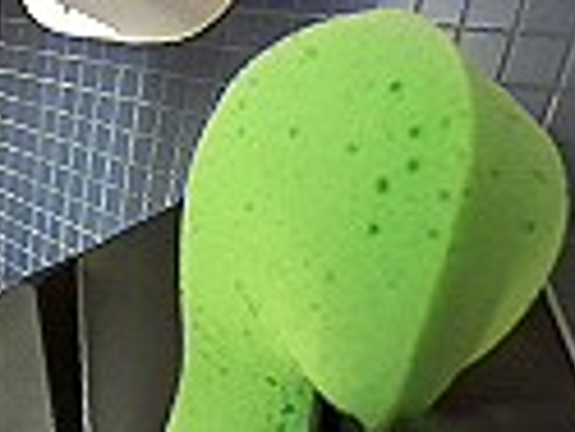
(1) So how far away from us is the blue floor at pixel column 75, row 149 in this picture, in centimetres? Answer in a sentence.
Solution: In camera coordinates, the blue floor at pixel column 75, row 149 has a depth of 75.9 centimetres.
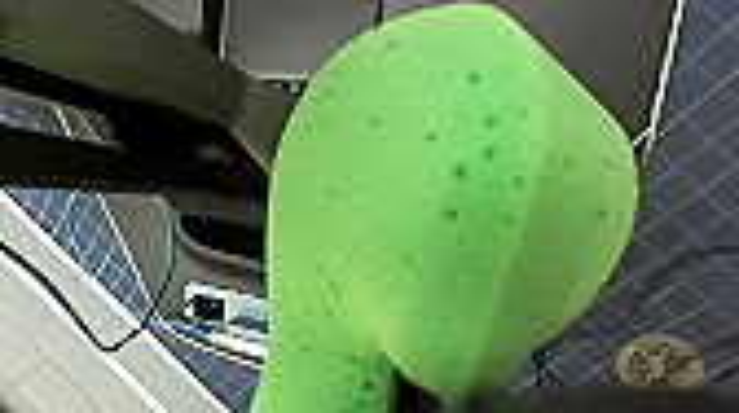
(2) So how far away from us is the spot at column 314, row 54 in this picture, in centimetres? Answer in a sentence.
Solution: In camera coordinates, the spot at column 314, row 54 has a depth of 39.8 centimetres.
